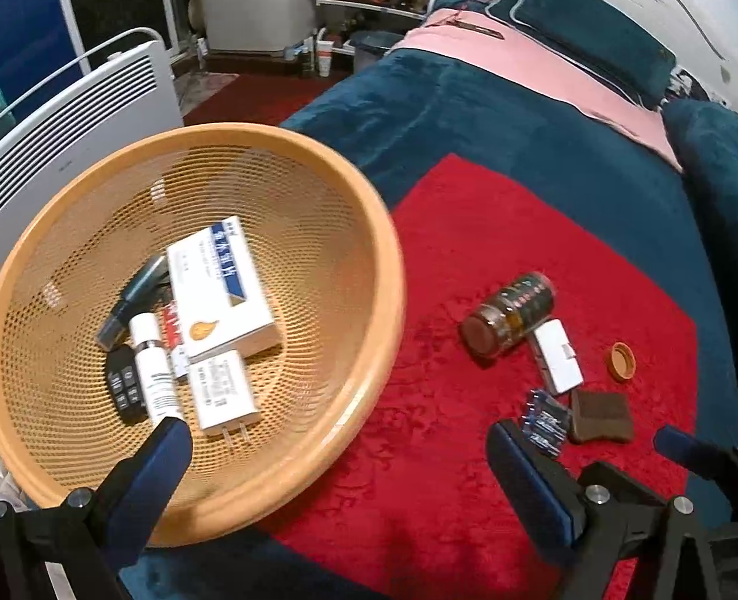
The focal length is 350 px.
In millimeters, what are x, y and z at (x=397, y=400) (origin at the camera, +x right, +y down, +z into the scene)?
(21, 71, 243)

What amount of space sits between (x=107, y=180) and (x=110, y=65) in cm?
70.2

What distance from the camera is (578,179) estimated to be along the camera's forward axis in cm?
45.4

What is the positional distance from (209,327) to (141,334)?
60 millimetres

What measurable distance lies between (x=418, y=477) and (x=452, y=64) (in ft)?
2.465

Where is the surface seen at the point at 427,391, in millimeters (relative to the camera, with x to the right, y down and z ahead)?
(44, 67, 252)

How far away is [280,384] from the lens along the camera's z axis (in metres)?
0.232

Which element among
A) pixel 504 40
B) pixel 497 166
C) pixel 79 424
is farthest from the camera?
pixel 504 40

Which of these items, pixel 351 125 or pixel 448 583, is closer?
pixel 448 583

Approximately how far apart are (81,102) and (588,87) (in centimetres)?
135.5

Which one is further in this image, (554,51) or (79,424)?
(554,51)

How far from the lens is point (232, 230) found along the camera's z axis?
247 millimetres

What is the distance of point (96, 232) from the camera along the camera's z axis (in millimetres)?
215

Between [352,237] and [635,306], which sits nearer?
[352,237]

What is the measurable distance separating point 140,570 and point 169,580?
2.5cm

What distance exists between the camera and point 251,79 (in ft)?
4.504

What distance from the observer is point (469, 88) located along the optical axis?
55.1 cm

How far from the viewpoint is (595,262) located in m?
0.363

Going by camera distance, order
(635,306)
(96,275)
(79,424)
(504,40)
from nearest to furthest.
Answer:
1. (79,424)
2. (96,275)
3. (635,306)
4. (504,40)

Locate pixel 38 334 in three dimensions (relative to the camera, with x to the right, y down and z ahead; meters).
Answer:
(-0.233, 0.020, 0.168)

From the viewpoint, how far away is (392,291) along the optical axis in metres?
0.160

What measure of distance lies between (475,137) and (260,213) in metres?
0.340

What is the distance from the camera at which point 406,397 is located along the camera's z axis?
24.6 cm
